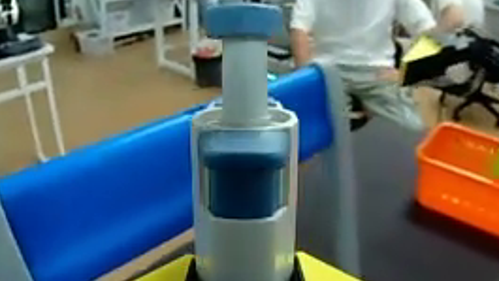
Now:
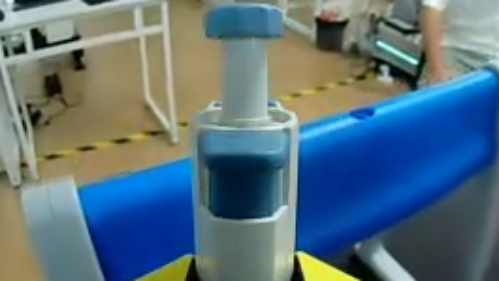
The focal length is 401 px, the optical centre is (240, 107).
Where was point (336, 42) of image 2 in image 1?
[215, 77]
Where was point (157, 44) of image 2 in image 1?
[42, 100]
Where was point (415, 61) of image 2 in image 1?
hidden
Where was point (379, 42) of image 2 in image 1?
hidden
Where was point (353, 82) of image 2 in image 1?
hidden
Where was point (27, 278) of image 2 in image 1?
out of view
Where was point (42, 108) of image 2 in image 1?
out of view
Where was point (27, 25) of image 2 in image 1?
out of view
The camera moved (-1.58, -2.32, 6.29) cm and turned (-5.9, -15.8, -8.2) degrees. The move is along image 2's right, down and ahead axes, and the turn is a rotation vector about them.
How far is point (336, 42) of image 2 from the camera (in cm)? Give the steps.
In image 1: (215, 77)
Lens distortion: small
Without the rotation = (215, 77) rotated by (5.9, 15.8, 8.2) degrees = (335, 38)
Disparity in y = 38 - 42 = -4 px, too small to triangulate
Depth ~ 299.8 cm
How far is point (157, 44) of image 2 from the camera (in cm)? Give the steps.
In image 1: (42, 100)
Lens distortion: too large to triangulate
Depth ~ 316.1 cm
